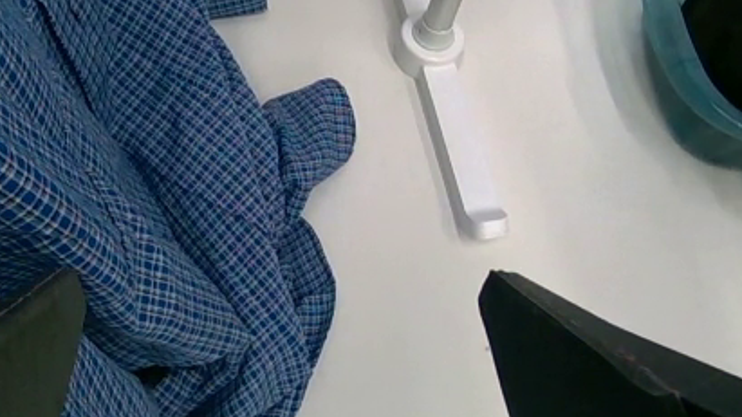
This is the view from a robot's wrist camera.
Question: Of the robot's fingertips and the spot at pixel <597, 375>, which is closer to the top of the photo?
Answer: the robot's fingertips

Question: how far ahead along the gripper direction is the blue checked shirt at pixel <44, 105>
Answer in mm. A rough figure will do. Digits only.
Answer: 121

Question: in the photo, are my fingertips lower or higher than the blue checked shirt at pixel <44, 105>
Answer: lower

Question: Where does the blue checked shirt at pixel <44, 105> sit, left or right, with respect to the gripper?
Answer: left

